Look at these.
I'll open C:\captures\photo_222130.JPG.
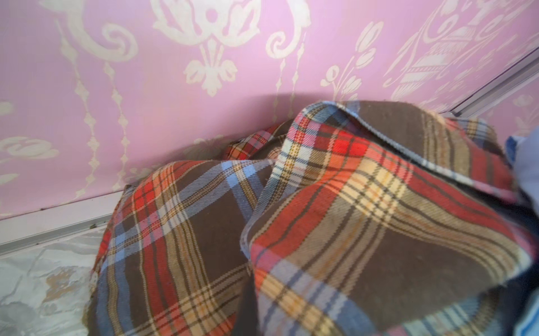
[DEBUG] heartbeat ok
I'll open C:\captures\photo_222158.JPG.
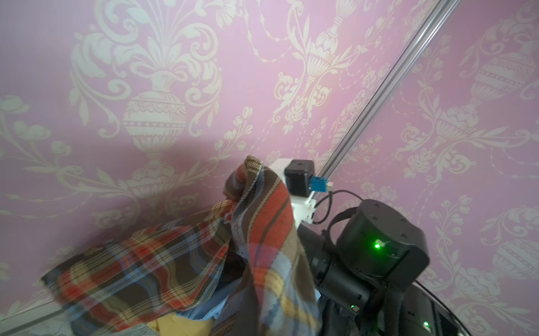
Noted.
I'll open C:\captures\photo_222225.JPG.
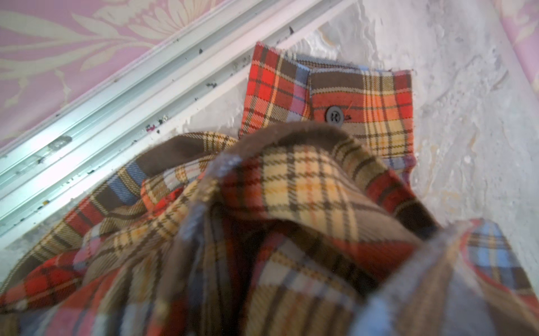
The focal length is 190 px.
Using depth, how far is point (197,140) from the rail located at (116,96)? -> Around 103 mm
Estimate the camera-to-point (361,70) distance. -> Around 126 mm
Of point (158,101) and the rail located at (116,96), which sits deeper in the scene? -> The rail located at (116,96)
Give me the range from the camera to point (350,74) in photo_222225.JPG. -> Around 122 mm
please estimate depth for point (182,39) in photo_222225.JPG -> Around 157 mm
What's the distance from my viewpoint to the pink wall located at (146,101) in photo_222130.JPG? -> Around 128 mm
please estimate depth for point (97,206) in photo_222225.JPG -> Around 100 mm
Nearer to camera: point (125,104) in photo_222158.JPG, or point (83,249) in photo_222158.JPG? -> Point (125,104) in photo_222158.JPG
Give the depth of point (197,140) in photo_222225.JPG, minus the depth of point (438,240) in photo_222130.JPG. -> 30 mm
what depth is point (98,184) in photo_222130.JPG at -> Around 176 mm
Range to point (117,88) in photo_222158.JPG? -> Around 230 mm
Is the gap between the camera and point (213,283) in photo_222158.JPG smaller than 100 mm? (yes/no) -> Yes
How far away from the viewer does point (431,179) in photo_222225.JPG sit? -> Around 136 mm
